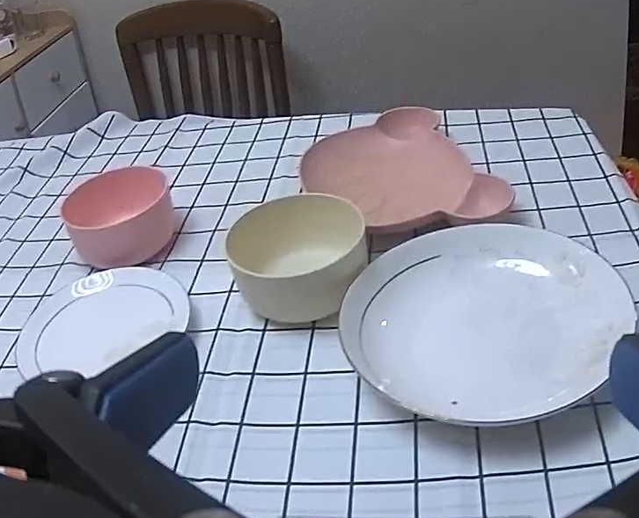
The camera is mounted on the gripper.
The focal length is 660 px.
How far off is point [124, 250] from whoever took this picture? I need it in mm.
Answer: about 582 millimeters
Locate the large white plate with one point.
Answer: [488, 321]
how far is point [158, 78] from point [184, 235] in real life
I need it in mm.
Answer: about 983 millimeters
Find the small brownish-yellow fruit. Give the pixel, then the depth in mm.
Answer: not visible
